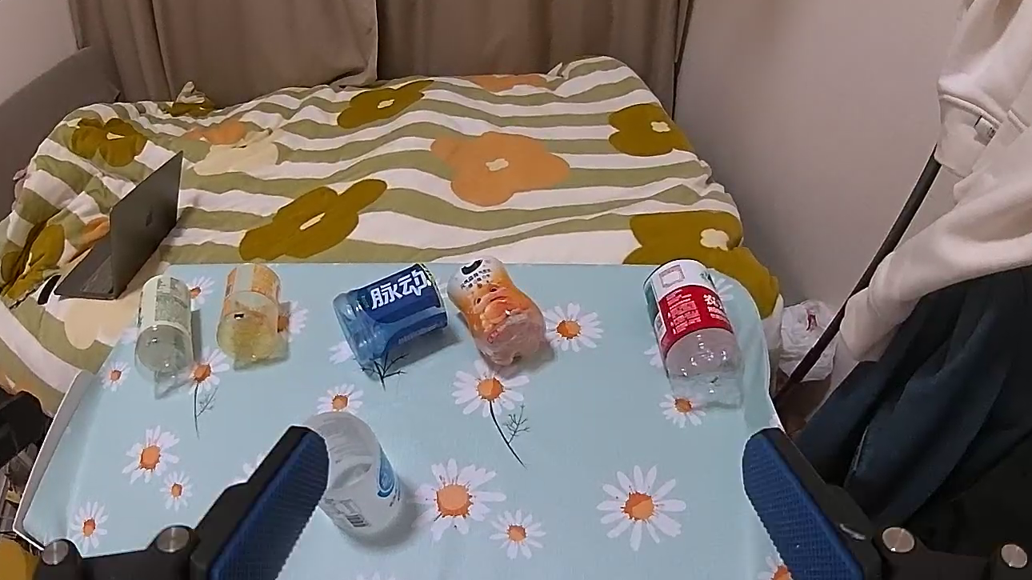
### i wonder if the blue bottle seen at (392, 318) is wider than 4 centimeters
Yes

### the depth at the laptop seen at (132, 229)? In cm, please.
The camera is separated from the laptop seen at (132, 229) by 71.5 centimeters.

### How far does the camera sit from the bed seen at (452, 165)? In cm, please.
The bed seen at (452, 165) appears at a camera distance of 98.2 centimeters.

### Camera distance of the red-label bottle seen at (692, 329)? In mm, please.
From where the picture was taken, the red-label bottle seen at (692, 329) is about 380 millimeters away.

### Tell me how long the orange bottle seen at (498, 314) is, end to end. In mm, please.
Based on the photo, the length of the orange bottle seen at (498, 314) is estimated at 96 millimeters.

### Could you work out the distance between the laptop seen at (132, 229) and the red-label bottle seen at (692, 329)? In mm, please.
distance from the laptop seen at (132, 229) to the red-label bottle seen at (692, 329) is roughly 978 millimeters

